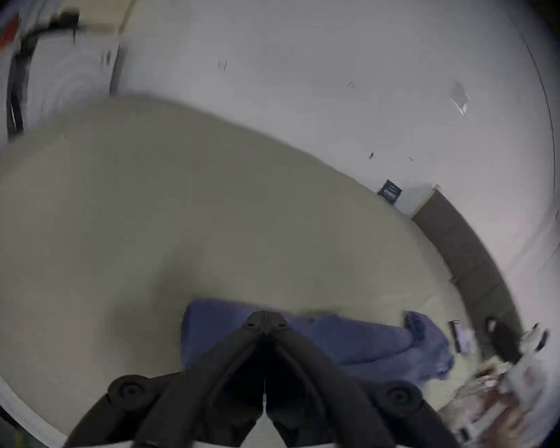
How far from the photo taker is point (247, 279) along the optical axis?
0.844 ft

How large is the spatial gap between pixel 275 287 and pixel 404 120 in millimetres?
1218

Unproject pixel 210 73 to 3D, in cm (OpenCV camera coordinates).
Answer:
(-33.7, -78.0, 76.1)

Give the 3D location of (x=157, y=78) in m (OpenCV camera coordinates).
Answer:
(-0.651, -0.817, 0.728)

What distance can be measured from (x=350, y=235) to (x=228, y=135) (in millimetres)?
486

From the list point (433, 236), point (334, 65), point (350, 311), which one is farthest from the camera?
point (433, 236)

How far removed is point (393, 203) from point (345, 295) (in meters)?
1.248

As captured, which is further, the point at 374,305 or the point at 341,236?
the point at 341,236

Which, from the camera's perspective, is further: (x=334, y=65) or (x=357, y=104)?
(x=357, y=104)

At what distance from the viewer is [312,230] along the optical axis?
1.410 ft

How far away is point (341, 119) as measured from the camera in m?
0.944

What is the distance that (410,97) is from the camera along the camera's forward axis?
80.6 centimetres

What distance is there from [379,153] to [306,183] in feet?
2.546

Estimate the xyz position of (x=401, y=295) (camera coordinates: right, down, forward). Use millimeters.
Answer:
(355, 202, 468)

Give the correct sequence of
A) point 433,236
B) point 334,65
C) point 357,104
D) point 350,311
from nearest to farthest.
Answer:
point 350,311, point 334,65, point 357,104, point 433,236

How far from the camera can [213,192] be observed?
0.345 meters

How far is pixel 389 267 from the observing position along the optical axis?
531 millimetres

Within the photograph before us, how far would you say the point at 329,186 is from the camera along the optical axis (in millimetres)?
697

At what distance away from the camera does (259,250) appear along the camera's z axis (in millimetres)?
304

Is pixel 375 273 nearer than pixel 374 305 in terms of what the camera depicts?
No

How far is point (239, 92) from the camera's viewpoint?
845mm

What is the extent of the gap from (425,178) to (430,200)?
158 mm

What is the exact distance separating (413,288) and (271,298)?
0.567 metres
